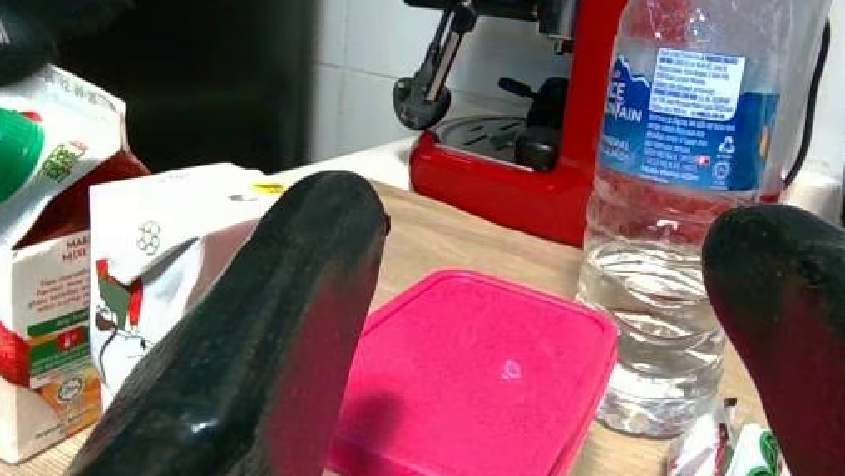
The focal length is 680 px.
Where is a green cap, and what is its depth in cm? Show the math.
Location: (4, 140)
Edges: (4, 109), (4, 198)
Size in the image = 198 - 109 = 89 px
Physical size ~ 2.8 cm
Depth = focal length * physical size / size in the image = 680 * 2.8 / 89 = 21.4 cm
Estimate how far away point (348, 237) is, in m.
0.085
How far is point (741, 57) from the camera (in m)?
0.217
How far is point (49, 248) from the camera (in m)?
0.193
